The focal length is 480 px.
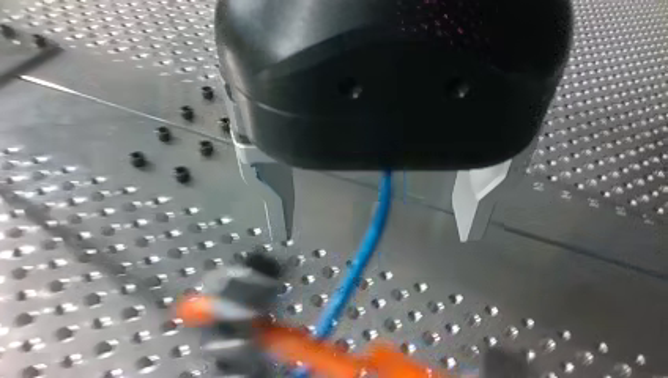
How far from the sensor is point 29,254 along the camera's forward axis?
0.801ft

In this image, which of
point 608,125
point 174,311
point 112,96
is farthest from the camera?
point 608,125

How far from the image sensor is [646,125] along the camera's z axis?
0.44 meters

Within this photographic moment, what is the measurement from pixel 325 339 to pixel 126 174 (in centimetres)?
16.2

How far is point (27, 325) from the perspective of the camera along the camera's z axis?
216 mm

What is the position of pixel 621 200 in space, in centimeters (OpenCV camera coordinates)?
(21.0, 0.1, 35.7)

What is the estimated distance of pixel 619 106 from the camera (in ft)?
1.52

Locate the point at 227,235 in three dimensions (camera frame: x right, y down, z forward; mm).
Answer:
(-63, 21, 274)

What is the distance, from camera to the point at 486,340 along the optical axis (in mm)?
250

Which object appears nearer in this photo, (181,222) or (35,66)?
(181,222)

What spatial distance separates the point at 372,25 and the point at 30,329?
219 millimetres

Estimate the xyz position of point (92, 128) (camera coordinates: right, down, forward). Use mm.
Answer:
(-164, -48, 322)

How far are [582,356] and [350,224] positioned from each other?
0.14 metres

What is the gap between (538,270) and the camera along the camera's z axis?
0.29 meters

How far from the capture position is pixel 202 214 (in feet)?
0.93

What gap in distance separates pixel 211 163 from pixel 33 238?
10.9cm

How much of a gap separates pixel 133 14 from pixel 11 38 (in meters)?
0.10

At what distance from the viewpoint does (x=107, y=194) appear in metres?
0.28

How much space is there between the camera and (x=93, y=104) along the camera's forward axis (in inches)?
13.40

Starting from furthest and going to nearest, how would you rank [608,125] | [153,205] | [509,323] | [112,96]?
[608,125]
[112,96]
[153,205]
[509,323]

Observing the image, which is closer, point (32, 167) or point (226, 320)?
point (226, 320)

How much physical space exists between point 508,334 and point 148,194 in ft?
0.72

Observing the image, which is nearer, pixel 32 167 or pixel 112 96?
pixel 32 167
